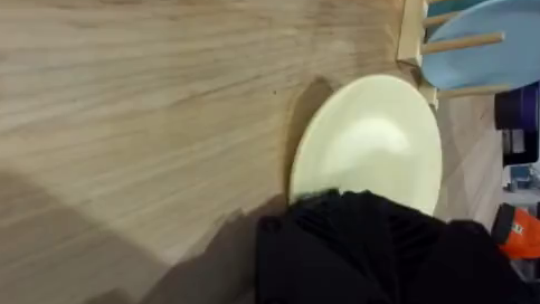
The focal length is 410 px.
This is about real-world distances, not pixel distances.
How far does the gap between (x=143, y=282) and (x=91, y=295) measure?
0.018m

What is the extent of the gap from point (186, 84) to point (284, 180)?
0.254ft

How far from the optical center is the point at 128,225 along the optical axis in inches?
4.66

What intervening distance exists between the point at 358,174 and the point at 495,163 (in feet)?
2.750

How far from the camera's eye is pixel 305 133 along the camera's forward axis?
0.653ft

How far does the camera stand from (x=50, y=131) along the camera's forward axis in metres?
0.100

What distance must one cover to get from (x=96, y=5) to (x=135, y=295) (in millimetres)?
85

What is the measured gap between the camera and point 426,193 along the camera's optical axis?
0.232m

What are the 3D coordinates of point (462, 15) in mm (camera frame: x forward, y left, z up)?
(309, -139, 99)

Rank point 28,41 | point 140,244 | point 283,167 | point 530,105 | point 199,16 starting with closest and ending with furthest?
point 28,41 → point 140,244 → point 199,16 → point 283,167 → point 530,105

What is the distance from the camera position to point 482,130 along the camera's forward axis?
75.1cm

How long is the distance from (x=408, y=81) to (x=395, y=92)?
162 millimetres

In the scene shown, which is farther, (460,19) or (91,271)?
(460,19)

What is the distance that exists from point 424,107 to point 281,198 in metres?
0.092

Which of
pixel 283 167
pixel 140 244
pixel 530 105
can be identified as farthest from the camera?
pixel 530 105

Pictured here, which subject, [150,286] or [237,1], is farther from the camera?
[237,1]

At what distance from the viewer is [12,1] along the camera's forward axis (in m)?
0.093

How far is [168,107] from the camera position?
13.3 cm

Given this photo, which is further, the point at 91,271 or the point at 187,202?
the point at 187,202

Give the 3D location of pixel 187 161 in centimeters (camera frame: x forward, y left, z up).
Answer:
(14.0, 2.9, -0.3)

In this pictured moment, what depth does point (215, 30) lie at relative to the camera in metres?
0.153

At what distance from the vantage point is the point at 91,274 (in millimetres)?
108

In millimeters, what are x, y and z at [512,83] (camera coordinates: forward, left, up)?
(370, -210, 59)
